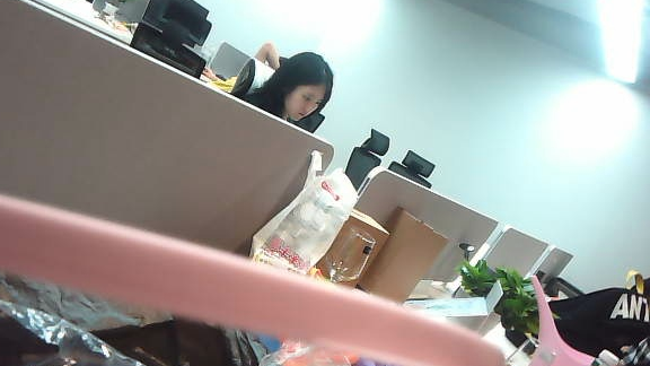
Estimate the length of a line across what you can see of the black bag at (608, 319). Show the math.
Actual span ≈ 22.6 cm
Endpoints: (599, 291), (621, 354)
Span in pixels = √((621 − 599)² + (354 − 291)²) = 67 px
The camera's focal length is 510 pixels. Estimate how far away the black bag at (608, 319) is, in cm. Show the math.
Distance from the camera = focal length × actual span / span in pixels = 510 × 22.6 / 67 = 172.0 cm
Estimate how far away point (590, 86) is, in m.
4.460
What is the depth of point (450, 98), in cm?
495.3
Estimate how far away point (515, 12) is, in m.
4.843
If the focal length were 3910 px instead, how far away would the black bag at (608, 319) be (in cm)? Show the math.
Distance from the camera = focal length × actual span / span in pixels = 3910 × 22.6 / 67 = 1318.9 cm
